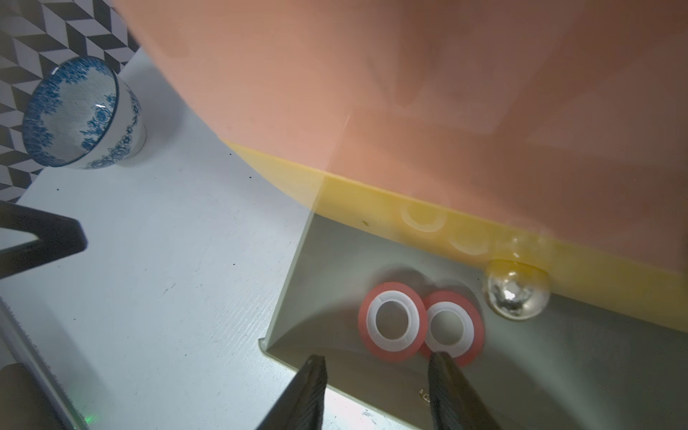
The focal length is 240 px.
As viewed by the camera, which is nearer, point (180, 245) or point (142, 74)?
point (180, 245)

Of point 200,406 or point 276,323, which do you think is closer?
point 276,323

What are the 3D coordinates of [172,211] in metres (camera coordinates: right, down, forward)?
(-0.218, -0.013, 0.281)

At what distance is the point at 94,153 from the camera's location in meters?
0.249

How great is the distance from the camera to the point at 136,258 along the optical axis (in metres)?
0.277

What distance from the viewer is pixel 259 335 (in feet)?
0.781

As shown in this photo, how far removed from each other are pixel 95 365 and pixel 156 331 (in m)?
0.079

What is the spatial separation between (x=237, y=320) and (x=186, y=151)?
0.664 feet

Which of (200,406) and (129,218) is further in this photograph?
(129,218)

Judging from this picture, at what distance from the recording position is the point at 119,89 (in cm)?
25.5

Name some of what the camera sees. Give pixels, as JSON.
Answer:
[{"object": "grey-green drawer", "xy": [559, 366]}]

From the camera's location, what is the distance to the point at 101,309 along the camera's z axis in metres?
0.273

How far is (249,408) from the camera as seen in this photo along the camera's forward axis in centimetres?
22.8

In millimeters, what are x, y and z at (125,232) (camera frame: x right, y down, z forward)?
(-279, 11, 287)

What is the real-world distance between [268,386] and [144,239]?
216 millimetres

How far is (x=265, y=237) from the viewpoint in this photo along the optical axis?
25.1 cm

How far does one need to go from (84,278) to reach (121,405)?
14.4 cm

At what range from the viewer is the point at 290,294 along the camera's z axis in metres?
0.160
